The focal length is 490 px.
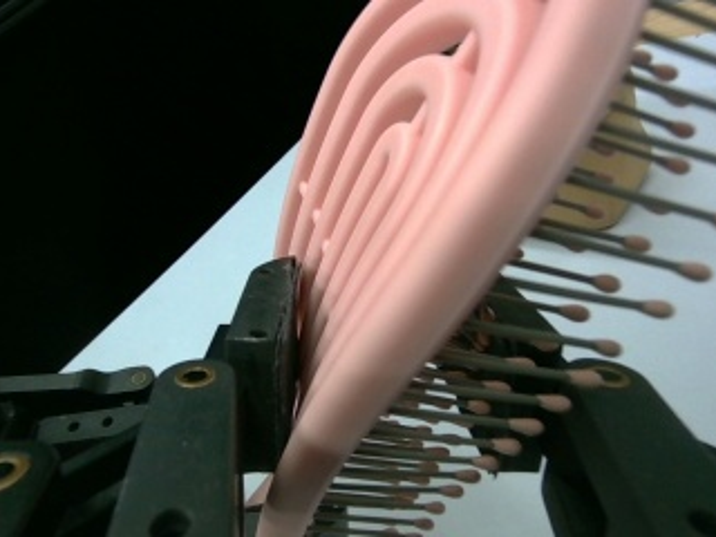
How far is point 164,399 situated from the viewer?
0.064m

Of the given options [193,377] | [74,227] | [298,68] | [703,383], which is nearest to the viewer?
[193,377]

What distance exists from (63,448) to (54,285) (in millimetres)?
1130

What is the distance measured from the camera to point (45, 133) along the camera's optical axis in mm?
1012

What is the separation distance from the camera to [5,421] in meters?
0.137

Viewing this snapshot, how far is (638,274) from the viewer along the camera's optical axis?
22.7 centimetres

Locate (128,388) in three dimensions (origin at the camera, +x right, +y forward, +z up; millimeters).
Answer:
(-74, 152, -39)

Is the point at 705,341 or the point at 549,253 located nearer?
the point at 705,341

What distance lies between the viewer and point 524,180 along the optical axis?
46 mm

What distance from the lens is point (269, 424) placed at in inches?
2.90

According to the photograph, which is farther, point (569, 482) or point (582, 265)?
point (582, 265)

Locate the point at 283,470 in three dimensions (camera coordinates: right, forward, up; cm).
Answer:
(-1.0, 6.7, -2.8)

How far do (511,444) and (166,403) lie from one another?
0.173 feet

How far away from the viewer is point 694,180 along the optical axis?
24.9 centimetres

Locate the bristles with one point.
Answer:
[676, 204]

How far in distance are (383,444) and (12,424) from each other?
121mm

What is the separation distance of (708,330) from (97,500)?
0.705ft

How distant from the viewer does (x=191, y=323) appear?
1.395 feet
